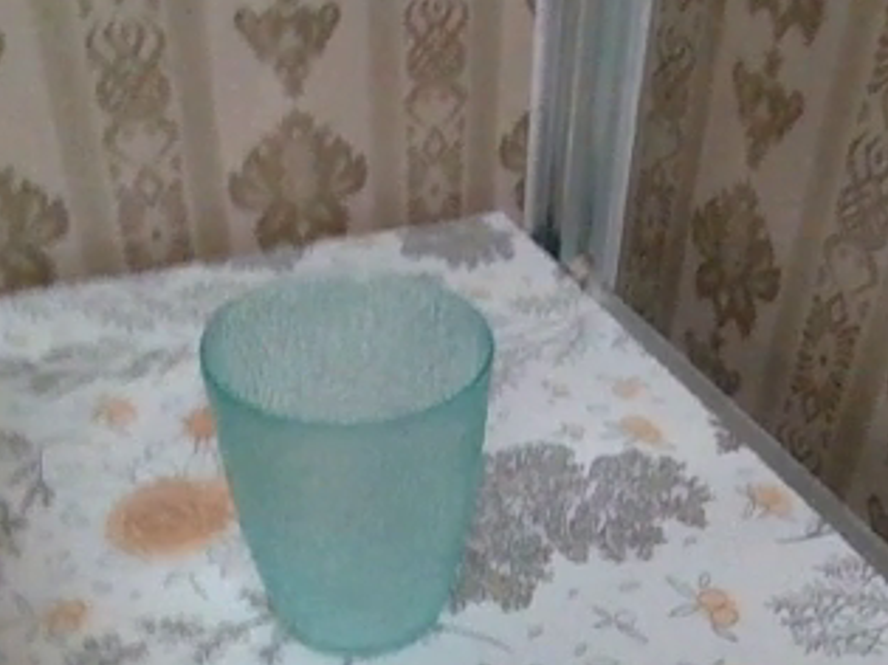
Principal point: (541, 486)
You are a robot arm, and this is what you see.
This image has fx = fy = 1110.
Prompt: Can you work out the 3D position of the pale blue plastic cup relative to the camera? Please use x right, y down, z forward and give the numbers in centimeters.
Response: (-4.7, -0.6, 27.1)

